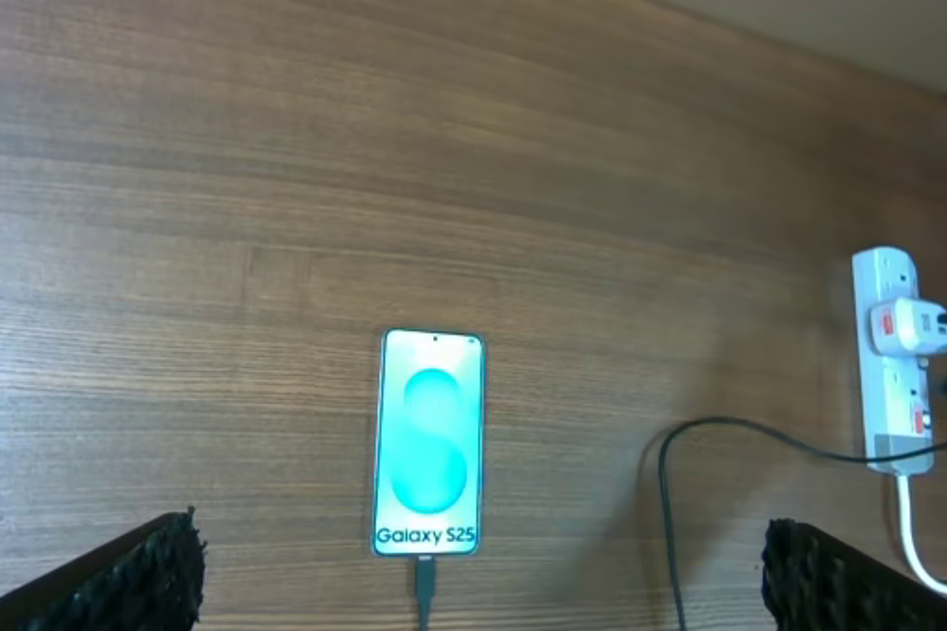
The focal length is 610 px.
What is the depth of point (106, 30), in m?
0.382
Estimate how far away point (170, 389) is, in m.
0.358
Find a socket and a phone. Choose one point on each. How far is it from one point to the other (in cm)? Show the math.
Socket: pixel (895, 410), depth ≈ 52.6 cm
Phone: pixel (428, 468), depth ≈ 39.5 cm
Gap across the image ≈ 39.7 cm
Depth gap = 52.6 - 39.5 = 13.1 cm
Straight-line distance = √(gap across the image² + depth gap²) = √(39.7² + 13.1²) = 41.8 cm
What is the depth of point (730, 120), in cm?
55.4
